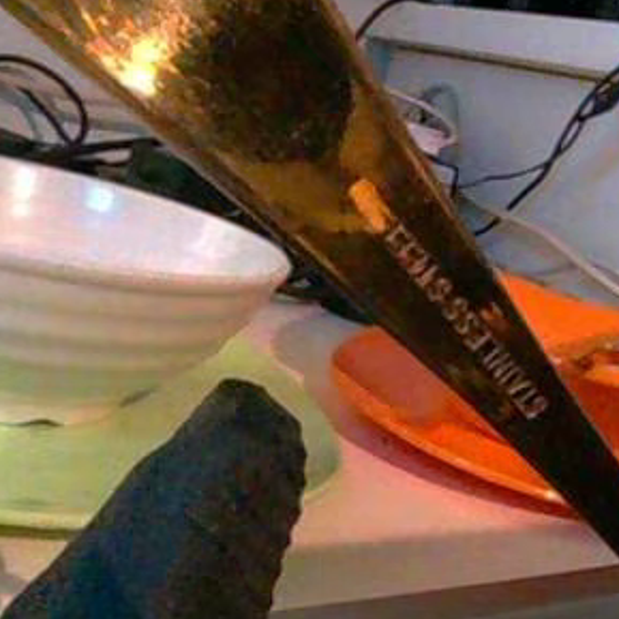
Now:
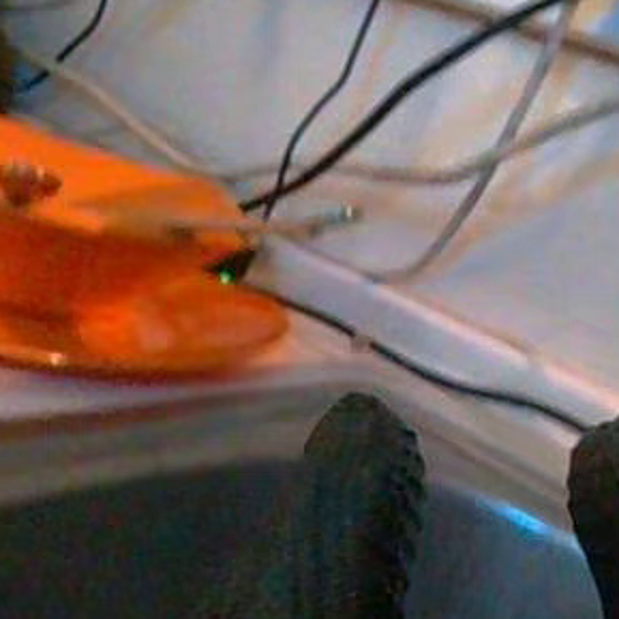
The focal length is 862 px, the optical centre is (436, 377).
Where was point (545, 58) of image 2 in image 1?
out of view
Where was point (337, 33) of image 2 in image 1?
out of view
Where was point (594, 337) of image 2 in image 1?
out of view
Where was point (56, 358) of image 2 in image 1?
hidden
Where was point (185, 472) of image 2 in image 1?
out of view
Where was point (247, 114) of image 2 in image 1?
out of view
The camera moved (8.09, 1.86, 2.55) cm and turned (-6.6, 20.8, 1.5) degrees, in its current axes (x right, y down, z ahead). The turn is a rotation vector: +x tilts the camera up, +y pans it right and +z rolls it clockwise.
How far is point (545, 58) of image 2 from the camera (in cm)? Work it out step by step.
Same point in image 1: out of view, so can't triangulate
Estimated depth ~ 41.3 cm
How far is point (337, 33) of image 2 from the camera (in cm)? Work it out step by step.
Same point in image 1: out of view, so can't triangulate
Estimated depth ~ 51.3 cm
